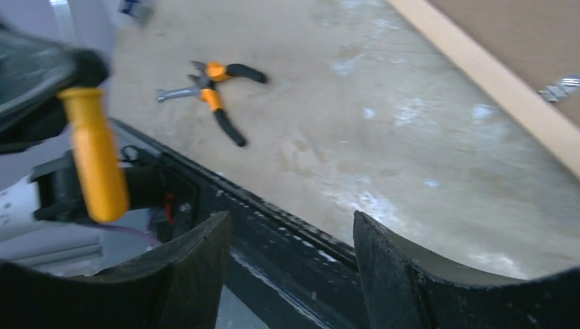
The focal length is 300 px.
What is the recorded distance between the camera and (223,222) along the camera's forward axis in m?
0.131

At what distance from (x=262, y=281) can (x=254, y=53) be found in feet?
0.794

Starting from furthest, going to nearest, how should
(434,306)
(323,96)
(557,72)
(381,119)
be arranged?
1. (323,96)
2. (381,119)
3. (557,72)
4. (434,306)

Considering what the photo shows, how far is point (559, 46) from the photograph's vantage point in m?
0.150

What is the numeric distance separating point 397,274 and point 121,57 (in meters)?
0.645

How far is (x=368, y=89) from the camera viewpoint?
0.230m

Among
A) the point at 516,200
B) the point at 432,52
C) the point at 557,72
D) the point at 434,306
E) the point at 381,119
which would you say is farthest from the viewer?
the point at 381,119

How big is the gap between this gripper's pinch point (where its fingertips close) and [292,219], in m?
0.145

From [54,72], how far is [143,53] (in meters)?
0.415

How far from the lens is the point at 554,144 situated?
0.476ft

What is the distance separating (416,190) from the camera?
0.209 m

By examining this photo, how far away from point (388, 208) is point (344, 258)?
2.49 inches

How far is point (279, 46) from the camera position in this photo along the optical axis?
290mm

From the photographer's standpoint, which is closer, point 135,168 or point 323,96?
point 323,96

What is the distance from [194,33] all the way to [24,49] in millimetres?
282

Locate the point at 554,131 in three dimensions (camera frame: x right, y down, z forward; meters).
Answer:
(0.128, -0.018, 0.145)

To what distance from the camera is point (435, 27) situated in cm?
17.9

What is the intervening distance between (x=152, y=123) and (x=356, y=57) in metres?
0.370

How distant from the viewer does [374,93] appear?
228 millimetres

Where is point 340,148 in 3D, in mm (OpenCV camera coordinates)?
(37, -17, 249)

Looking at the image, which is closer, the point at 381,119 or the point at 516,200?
the point at 516,200

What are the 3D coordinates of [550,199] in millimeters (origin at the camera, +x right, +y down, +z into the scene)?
(141, 17, 161)

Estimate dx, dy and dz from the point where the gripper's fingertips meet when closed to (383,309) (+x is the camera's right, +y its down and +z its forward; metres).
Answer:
(0.032, 0.021, -0.048)

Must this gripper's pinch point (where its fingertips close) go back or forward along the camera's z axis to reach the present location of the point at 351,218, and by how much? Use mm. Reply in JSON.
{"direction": "forward", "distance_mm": 96}

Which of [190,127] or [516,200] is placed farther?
[190,127]

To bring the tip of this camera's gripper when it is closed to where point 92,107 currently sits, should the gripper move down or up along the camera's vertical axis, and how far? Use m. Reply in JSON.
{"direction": "up", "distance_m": 0.056}

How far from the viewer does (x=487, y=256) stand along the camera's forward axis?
0.598 feet
